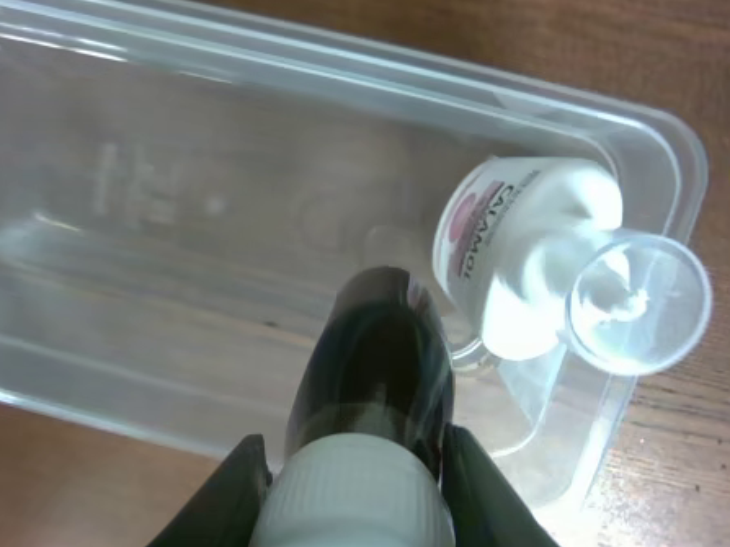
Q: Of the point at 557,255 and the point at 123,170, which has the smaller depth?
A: The point at 557,255 is the nearer one.
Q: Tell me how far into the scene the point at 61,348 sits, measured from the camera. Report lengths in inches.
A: 10.8 in.
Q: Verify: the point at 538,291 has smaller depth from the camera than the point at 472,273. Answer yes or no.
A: yes
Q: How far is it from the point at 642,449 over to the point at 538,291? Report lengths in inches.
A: Estimated: 7.4 in.
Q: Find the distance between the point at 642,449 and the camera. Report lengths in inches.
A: That's 10.8 in.
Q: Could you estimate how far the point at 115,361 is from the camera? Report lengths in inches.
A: Somewhere near 10.8 in.
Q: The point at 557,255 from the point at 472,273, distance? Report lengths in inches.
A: roughly 1.5 in
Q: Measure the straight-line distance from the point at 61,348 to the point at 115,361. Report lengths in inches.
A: Approximately 1.2 in.
